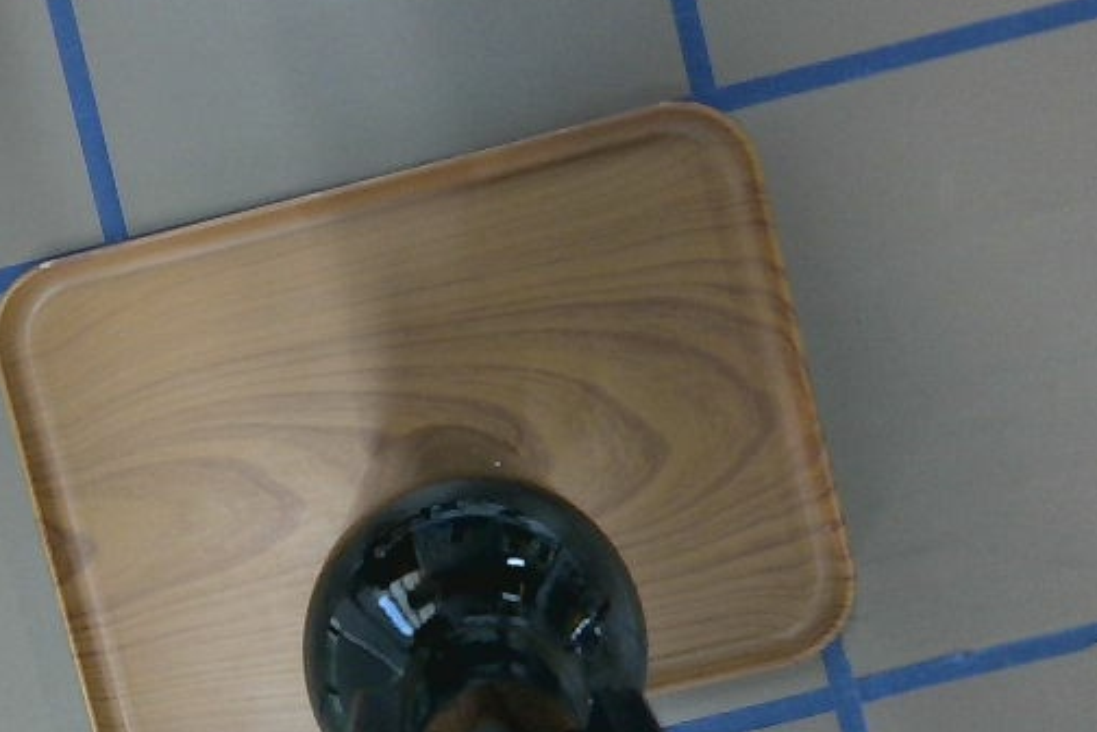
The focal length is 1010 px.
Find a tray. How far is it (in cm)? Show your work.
Location: (553, 310)
Endpoints: (48, 553), (804, 364)
Size in the image = √((804 − 48)² + (553 − 364)²) = 779 px
Actual size ≈ 31.5 cm
Distance = focal length × actual size / size in the image = 1010 × 31.5 / 779 = 40.8 cm
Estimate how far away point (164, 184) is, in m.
0.409
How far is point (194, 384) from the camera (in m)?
0.410
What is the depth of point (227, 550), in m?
0.412
